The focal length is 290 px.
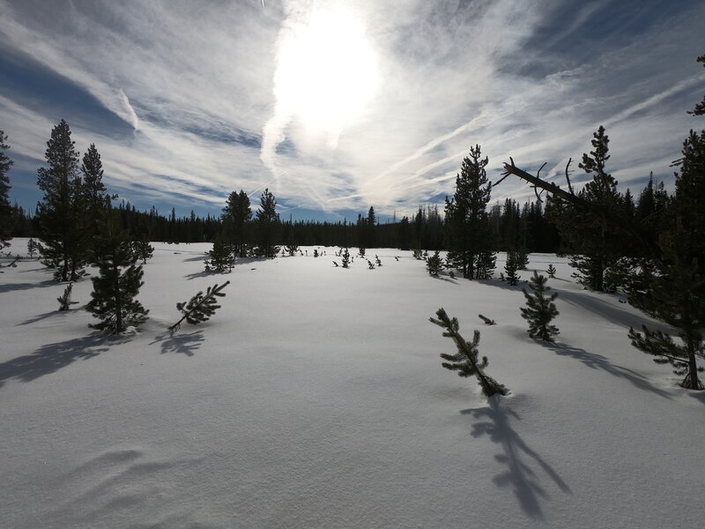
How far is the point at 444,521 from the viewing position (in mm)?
1776

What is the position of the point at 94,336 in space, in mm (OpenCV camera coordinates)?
(-5246, 1462, 5859)

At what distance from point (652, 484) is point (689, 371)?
112 inches

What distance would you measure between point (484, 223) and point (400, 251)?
32458mm

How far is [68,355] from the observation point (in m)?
4.71

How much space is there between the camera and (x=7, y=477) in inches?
82.7

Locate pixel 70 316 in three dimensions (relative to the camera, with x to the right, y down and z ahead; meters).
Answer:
(-7.18, 1.31, 7.32)

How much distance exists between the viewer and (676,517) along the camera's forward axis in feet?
5.85

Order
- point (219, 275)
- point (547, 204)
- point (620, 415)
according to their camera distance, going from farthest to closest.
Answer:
point (219, 275) > point (547, 204) > point (620, 415)

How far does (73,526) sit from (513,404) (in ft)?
12.2

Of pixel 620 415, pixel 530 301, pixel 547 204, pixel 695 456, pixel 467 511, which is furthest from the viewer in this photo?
pixel 547 204

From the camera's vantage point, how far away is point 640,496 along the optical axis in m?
1.96

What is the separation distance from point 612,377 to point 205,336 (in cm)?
679

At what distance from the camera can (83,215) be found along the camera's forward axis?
14.5 m

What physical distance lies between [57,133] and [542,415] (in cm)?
4818

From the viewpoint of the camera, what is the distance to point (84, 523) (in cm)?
175

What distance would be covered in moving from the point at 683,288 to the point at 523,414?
2.54 meters

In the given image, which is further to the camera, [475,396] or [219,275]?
[219,275]

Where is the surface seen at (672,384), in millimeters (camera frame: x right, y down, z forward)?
(4161, 1563, 3740)

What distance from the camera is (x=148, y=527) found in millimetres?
1705

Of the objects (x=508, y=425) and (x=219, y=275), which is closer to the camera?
(x=508, y=425)

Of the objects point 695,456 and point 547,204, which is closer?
point 695,456

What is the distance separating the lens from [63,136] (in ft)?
106
